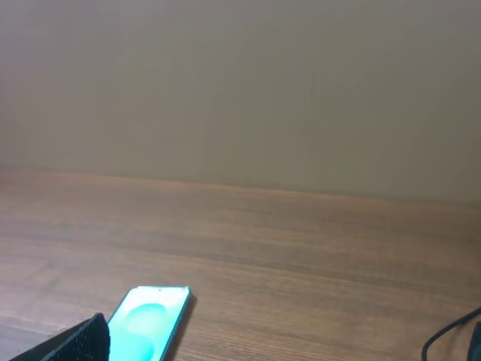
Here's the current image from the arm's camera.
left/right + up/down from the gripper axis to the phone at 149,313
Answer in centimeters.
Move the gripper 13.9 centimeters left and 17.8 centimeters down.
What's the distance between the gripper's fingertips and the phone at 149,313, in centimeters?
30.9 centimeters away.
